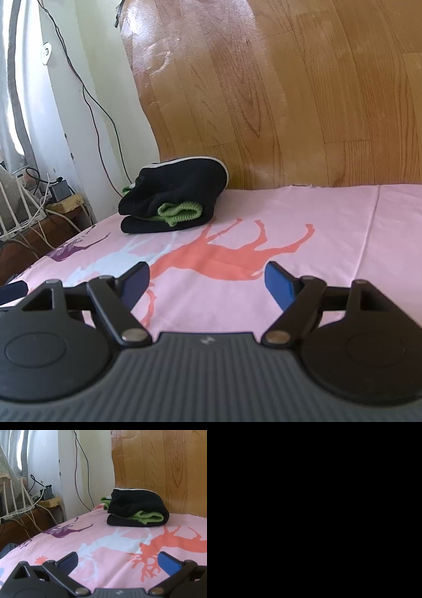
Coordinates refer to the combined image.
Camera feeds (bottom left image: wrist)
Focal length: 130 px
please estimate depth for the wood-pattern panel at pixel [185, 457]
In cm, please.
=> Roughly 36.8 cm from the viewpoint.
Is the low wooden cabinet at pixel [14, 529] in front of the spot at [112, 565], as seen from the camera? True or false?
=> False
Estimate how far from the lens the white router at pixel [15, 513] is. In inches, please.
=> 17.8 in from the camera.
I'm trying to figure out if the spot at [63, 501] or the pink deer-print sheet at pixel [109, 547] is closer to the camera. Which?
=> It looks like the pink deer-print sheet at pixel [109, 547] is nearer.
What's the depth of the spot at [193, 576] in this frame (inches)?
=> The depth is 2.7 in.
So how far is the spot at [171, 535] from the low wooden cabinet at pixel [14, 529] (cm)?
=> 55.5 cm or so.
